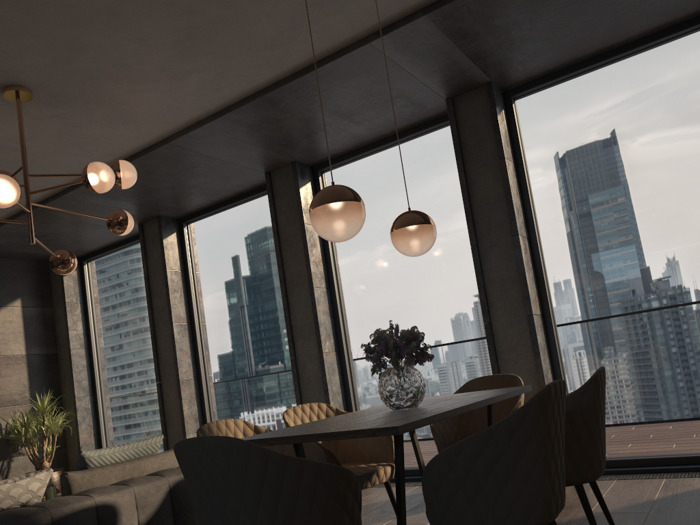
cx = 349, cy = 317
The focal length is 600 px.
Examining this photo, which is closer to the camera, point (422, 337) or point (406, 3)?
point (422, 337)

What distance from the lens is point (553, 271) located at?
462 cm

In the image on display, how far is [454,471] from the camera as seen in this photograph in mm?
1931

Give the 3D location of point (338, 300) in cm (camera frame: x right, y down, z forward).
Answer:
(-11, -16, 567)

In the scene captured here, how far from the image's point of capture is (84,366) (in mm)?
7645

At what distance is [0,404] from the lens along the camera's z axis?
23.1ft

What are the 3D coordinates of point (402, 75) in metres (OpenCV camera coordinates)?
(0.38, -1.72, 4.29)

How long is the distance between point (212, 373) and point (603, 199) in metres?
4.27

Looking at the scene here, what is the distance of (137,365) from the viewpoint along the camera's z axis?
287 inches

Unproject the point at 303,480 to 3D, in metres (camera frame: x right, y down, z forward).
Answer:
(-0.14, 0.48, 1.79)

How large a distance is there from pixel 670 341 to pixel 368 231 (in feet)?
8.60

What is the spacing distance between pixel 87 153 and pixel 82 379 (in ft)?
11.9

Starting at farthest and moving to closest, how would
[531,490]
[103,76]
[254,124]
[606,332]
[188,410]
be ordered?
[188,410]
[254,124]
[606,332]
[103,76]
[531,490]

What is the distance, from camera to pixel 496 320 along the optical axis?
15.0 ft

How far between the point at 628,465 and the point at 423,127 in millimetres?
3124

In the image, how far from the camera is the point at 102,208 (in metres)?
6.12

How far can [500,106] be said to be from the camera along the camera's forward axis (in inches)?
183

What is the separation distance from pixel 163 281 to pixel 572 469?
5.23m

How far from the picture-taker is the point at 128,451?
3331 mm

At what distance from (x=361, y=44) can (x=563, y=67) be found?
1.69 meters

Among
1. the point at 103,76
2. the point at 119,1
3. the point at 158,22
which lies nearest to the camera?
the point at 119,1

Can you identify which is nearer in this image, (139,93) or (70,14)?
(70,14)

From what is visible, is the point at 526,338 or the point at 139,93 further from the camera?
the point at 526,338
